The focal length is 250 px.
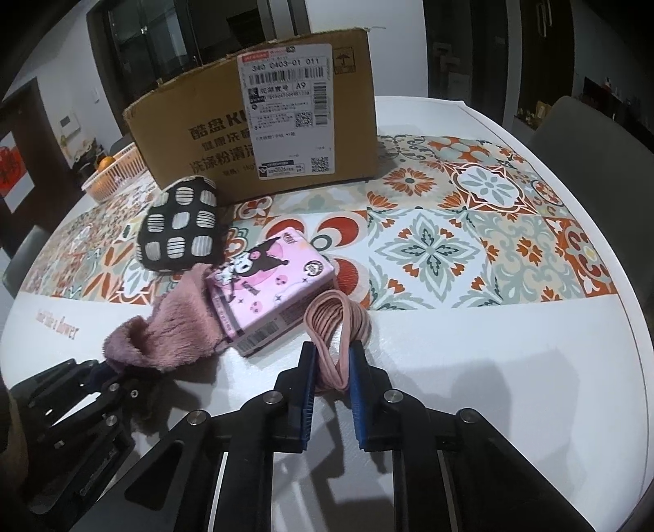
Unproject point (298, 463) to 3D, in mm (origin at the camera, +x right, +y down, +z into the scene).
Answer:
(-16, 90, 101)

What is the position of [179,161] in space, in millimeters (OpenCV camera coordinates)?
(-146, -116, 191)

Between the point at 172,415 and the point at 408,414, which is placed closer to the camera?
the point at 408,414

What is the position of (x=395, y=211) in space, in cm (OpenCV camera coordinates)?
(5.5, -5.9, 20.1)

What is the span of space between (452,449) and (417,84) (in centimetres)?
149.7

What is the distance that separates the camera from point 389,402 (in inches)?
2.98

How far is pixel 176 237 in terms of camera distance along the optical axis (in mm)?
174

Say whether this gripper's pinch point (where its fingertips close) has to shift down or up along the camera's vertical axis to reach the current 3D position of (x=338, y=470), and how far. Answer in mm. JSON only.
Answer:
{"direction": "down", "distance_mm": 54}

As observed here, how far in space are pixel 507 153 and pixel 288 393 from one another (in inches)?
15.47

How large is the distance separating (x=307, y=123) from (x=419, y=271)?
151mm

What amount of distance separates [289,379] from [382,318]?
0.072 m

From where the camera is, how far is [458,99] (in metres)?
2.299

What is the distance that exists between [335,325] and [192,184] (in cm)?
17.3

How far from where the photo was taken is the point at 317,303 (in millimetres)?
138

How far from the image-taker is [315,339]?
125 millimetres

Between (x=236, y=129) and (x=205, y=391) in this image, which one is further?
(x=236, y=129)

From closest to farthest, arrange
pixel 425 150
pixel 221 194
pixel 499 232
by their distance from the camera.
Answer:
pixel 499 232 < pixel 221 194 < pixel 425 150

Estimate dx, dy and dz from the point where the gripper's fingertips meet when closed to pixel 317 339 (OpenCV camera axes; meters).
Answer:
(-0.008, -0.007, -0.005)

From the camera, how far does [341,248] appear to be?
183 millimetres

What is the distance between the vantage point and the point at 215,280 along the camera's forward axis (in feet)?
0.465

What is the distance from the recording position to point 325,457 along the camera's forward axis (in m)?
0.102

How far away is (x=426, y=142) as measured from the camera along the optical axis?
28.6 cm

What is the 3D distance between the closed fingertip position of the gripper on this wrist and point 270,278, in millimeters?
52

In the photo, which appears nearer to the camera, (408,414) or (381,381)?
(408,414)

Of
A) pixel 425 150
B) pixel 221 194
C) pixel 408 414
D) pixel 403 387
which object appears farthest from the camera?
pixel 425 150

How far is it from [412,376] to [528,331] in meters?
0.084

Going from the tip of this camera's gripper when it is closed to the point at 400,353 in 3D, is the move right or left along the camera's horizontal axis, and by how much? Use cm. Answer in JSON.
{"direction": "right", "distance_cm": 3.7}
